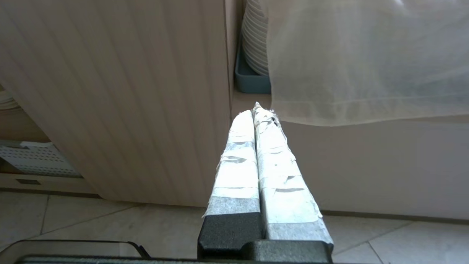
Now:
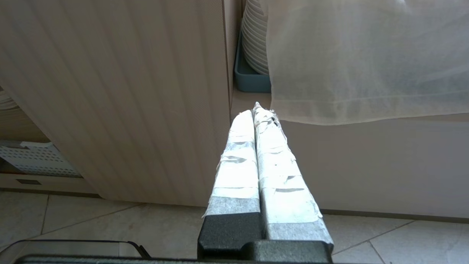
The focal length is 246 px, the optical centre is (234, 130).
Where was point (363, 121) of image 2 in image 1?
[363, 122]
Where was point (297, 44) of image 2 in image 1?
[297, 46]
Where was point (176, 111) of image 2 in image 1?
[177, 111]
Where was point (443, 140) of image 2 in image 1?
[441, 141]
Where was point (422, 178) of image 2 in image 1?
[421, 179]
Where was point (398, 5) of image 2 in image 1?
[397, 7]
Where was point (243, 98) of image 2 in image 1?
[243, 99]
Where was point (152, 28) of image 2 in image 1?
[154, 29]
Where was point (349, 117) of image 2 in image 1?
[348, 118]
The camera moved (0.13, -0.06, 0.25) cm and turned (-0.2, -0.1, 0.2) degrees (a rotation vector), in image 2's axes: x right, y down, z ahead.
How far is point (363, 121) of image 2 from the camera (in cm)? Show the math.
Same point in image 1: (363, 122)
Lens distortion: small
Corrected for the turn = (363, 122) rotated by (0.2, 0.1, -0.2) degrees = (364, 121)
Shift in x = 364 - 363 = 1 px, too small to triangulate
Estimated depth ≈ 42.6 cm
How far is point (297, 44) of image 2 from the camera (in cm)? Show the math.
Same point in image 1: (297, 46)
Lens distortion: small
Corrected for the turn = (297, 46) rotated by (0.2, 0.1, -0.2) degrees = (297, 45)
Shift in y = 45 - 44 = 1 px, too small to triangulate
Estimated depth ≈ 39.9 cm
